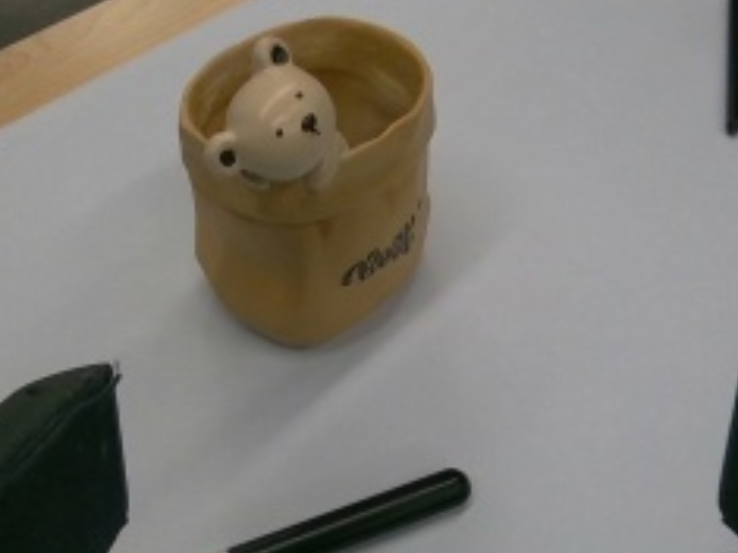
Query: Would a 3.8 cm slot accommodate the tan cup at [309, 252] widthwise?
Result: nope
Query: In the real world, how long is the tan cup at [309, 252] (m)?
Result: 0.105
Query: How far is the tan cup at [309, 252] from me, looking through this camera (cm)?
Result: 20.4
